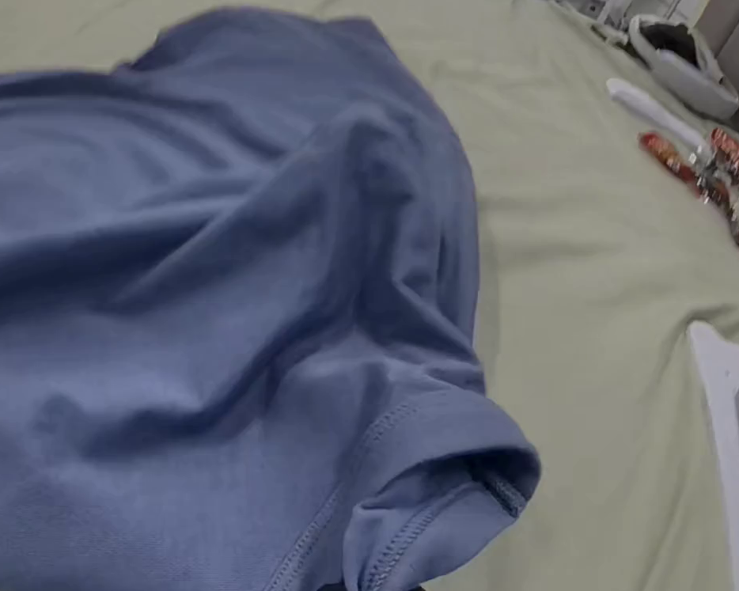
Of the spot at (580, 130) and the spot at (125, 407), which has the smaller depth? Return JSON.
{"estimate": "spot at (125, 407)"}
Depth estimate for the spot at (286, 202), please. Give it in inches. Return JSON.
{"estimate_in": 7.1}
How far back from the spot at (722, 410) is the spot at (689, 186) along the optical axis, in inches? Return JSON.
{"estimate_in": 6.4}
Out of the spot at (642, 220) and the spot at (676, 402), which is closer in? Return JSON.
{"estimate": "spot at (676, 402)"}
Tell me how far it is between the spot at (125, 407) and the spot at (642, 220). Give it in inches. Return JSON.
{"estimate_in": 12.9}
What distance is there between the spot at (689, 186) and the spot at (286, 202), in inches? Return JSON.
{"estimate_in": 15.2}
